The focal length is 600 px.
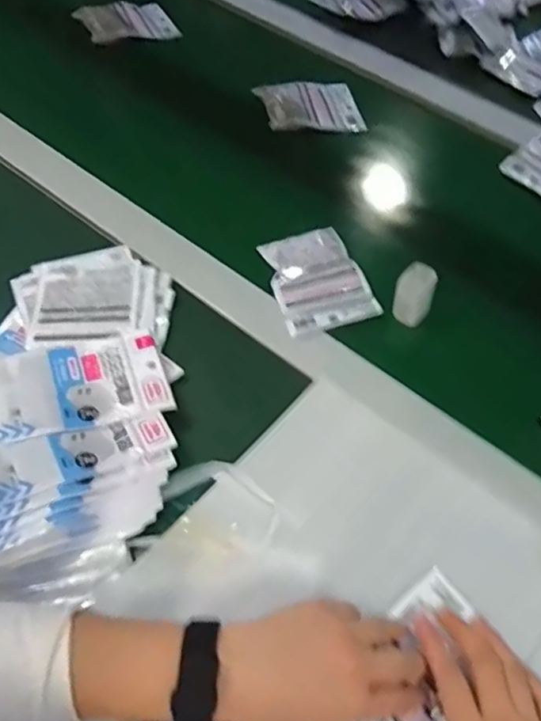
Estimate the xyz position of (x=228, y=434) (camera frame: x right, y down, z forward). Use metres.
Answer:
(-0.037, 0.070, 0.560)

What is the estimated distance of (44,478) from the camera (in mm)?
478

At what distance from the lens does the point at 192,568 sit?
1.517ft

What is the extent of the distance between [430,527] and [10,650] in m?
0.298

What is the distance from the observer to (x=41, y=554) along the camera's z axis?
1.489 ft

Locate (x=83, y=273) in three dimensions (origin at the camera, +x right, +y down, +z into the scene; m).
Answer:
(-0.185, -0.085, 0.638)

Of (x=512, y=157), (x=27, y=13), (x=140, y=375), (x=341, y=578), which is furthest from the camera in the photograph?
(x=27, y=13)

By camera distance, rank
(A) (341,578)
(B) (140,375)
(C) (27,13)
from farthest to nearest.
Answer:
(C) (27,13) → (B) (140,375) → (A) (341,578)

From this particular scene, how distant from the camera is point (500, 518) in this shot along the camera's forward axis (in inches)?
18.06

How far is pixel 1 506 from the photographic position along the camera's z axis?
0.459 m

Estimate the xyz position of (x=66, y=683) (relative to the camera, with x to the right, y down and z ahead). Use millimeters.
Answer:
(-115, 185, 347)

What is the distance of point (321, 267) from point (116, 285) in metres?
0.208

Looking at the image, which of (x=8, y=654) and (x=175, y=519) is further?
(x=175, y=519)

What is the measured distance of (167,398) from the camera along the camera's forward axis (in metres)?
0.541

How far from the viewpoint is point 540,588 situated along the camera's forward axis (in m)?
0.437

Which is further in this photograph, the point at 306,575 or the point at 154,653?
the point at 306,575

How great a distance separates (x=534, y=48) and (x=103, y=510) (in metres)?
0.838

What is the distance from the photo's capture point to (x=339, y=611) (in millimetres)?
385

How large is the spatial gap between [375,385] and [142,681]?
0.956 feet

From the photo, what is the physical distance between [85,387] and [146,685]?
0.882ft

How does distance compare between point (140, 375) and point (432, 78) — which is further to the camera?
point (432, 78)

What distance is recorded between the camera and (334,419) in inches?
20.40

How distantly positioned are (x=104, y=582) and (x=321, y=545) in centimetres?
16.7
